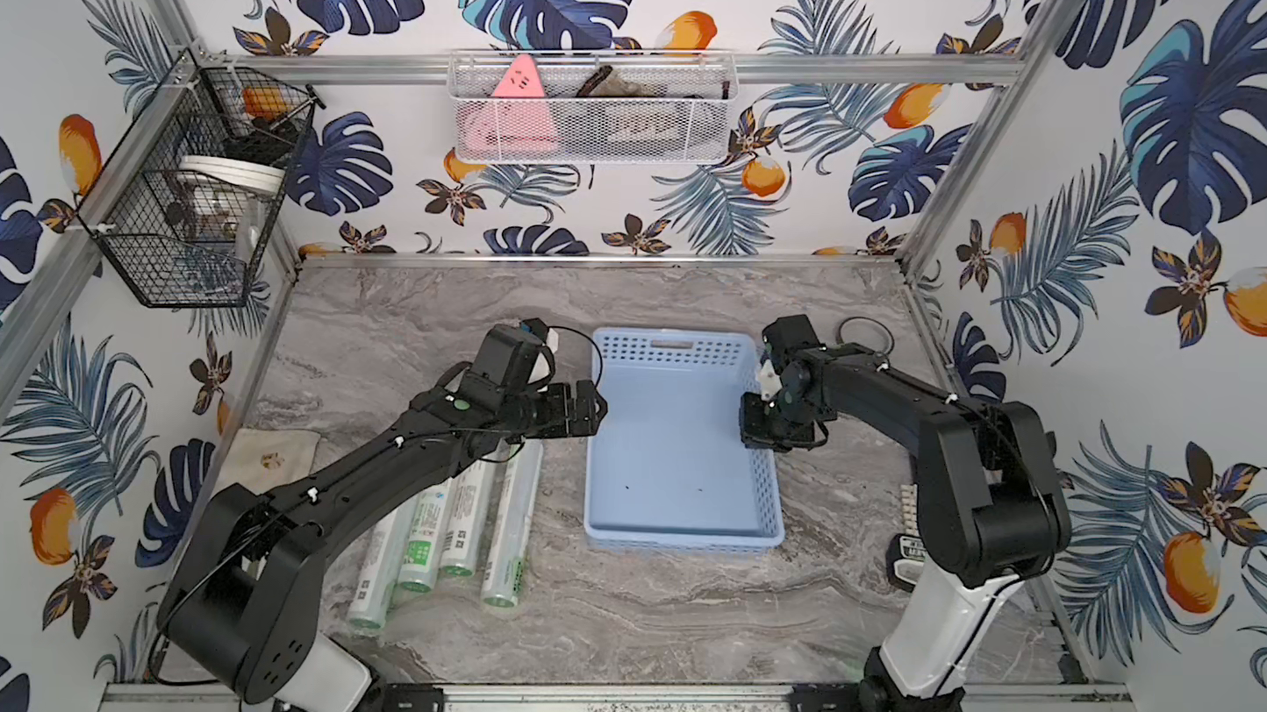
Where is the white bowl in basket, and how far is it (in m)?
(252, 174), 0.814 m
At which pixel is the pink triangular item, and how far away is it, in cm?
(522, 77), 90.0 cm
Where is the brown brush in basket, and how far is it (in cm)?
(603, 82), 92.3 cm
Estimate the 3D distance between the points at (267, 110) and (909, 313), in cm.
113.3
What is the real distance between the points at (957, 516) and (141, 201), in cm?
91.1
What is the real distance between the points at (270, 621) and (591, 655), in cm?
48.6
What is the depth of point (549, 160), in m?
1.12
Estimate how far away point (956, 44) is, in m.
0.94
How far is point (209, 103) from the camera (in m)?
0.95
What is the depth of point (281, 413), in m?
1.03
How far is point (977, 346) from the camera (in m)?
1.09
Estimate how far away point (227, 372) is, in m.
1.08
